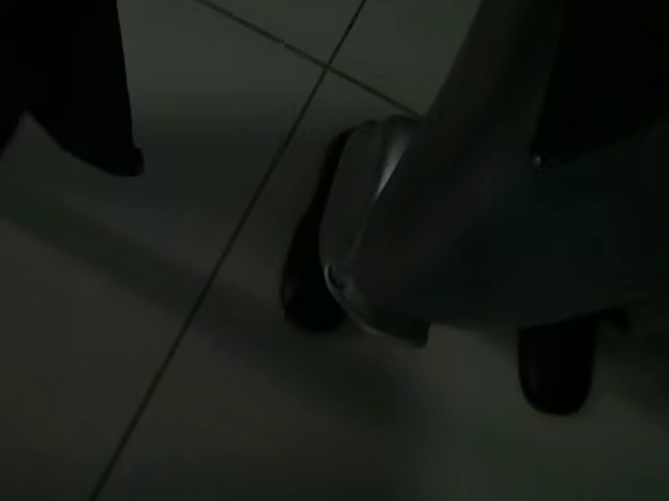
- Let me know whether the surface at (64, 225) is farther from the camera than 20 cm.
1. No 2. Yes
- 2.
